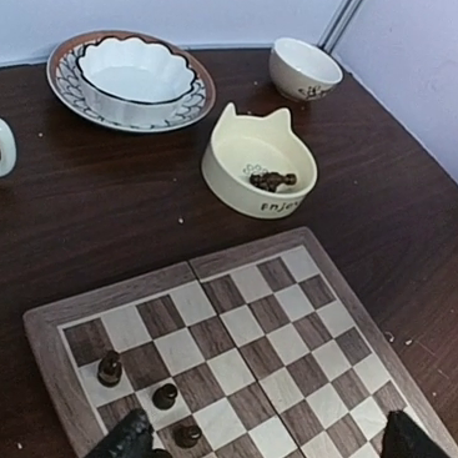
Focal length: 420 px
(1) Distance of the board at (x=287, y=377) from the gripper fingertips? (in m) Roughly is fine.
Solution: The distance from the fingertips to the board is 0.24 m.
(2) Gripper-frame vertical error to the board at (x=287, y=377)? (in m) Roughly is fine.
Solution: The up/down move of the end effector in its own frame that lines it up with the board at (x=287, y=377) is 0.16 m down.
